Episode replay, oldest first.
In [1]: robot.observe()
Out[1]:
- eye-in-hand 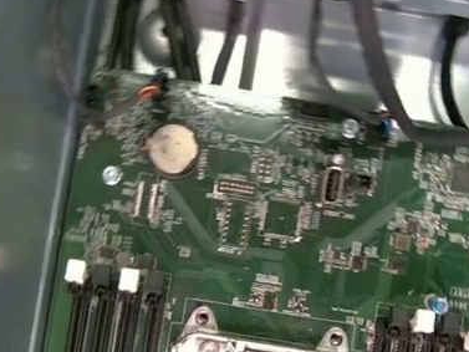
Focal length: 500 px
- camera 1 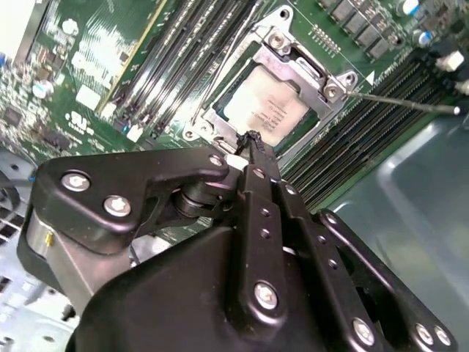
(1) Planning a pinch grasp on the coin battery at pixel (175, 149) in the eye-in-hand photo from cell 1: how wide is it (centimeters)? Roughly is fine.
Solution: 2 cm
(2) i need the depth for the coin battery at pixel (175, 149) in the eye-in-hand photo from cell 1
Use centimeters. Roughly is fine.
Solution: 20 cm
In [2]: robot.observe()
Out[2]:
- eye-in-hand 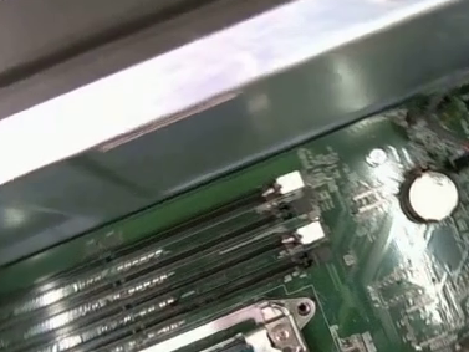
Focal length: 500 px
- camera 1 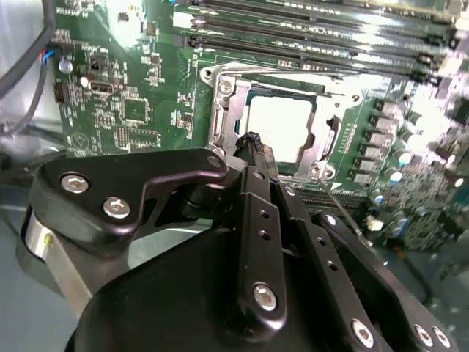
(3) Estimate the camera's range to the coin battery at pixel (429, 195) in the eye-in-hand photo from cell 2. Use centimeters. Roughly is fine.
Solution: 20 cm
